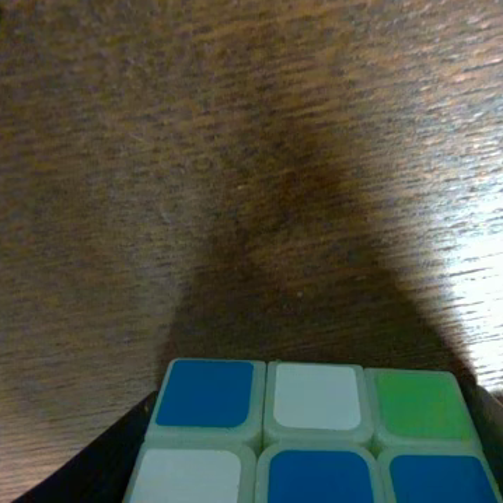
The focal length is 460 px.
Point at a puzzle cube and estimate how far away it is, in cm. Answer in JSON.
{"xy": [327, 474], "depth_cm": 6.6}
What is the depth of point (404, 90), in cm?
6.6
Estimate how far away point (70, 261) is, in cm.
8.0
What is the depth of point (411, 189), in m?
0.07
